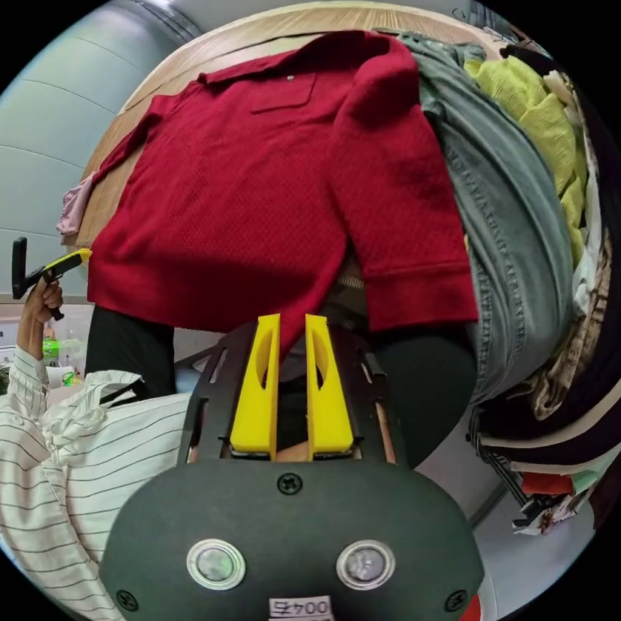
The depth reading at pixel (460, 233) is 0.19 m.
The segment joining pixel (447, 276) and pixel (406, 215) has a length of 0.08 m.
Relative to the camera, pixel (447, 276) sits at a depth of 0.19 m.
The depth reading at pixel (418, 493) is 0.04 m.
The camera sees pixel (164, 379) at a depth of 0.33 m.
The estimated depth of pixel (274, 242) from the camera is 0.25 m.
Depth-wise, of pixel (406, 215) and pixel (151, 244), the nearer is pixel (406, 215).
